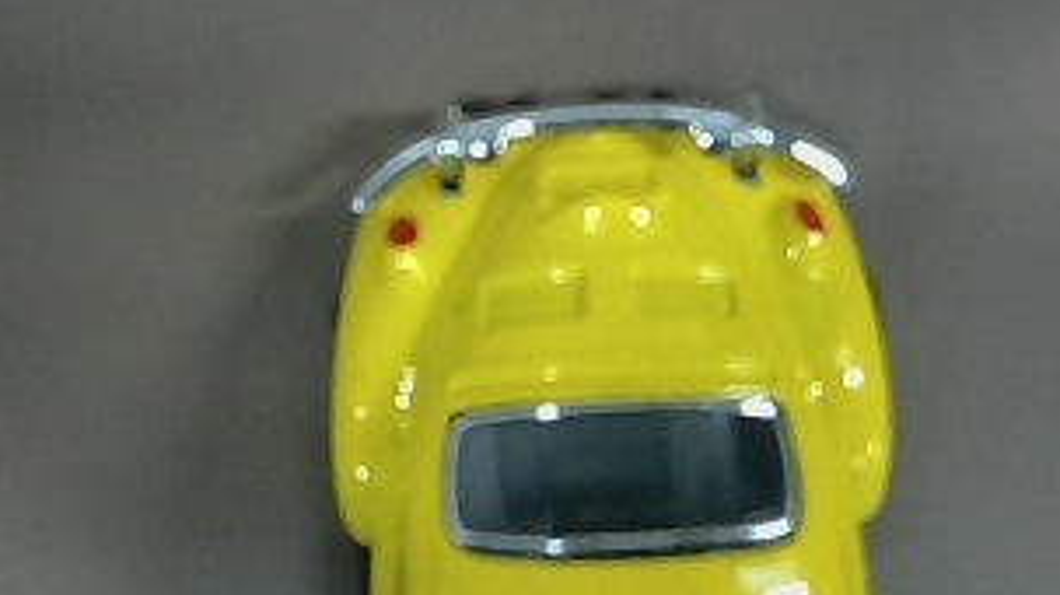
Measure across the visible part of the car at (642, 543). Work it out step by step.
Real size ≈ 4.1 cm
Opposite edges: (369, 546), (863, 541)
Size in the image = sqrt((863 - 369)^2 + (546 - 541)^2) = 494 px
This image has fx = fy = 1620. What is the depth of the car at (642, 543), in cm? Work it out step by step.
Depth = focal length * real size / size in the image = 1620 * 4.1 / 494 = 13.4 cm
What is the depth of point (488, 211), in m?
0.139
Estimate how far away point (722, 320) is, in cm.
13.4
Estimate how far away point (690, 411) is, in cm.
13.1
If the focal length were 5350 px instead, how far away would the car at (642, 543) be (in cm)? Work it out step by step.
Depth = focal length * real size / size in the image = 5350 * 4.1 / 494 = 44.4 cm
